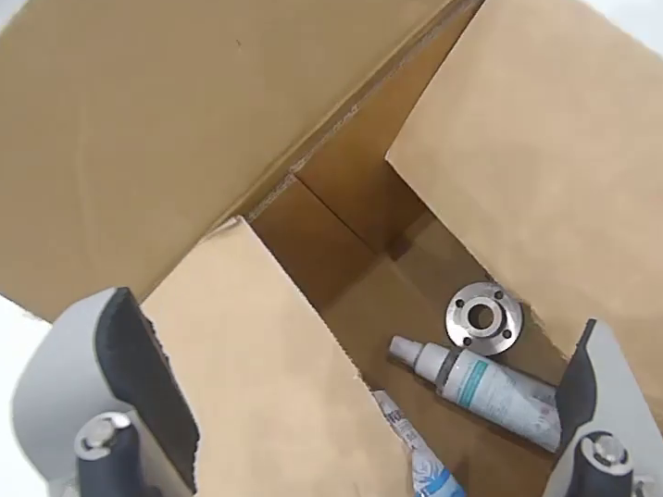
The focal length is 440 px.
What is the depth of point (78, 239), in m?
0.215
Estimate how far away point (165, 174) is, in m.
0.213
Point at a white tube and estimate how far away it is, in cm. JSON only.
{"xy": [478, 384], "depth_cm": 29.9}
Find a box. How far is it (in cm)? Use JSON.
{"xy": [208, 42], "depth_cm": 18.9}
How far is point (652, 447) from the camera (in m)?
0.089
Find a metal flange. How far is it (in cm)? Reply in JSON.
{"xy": [482, 316], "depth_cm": 32.1}
